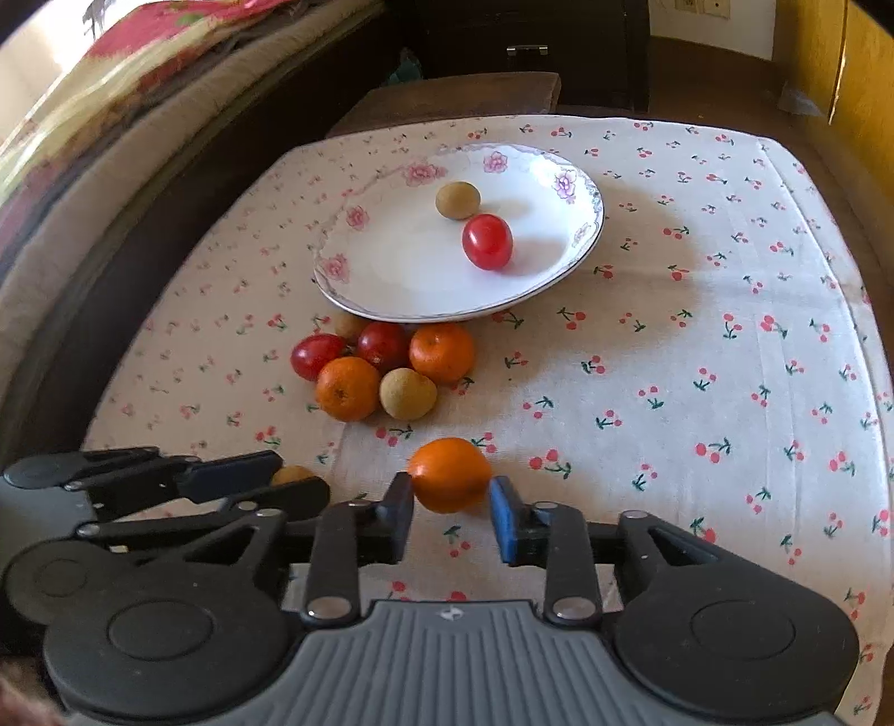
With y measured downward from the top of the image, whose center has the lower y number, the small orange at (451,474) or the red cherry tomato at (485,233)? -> the red cherry tomato
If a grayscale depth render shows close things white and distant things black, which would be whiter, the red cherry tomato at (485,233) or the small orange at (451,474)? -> the small orange
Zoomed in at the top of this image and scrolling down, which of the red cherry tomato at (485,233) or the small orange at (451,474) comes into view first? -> the red cherry tomato
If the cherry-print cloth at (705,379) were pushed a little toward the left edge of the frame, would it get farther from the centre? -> no
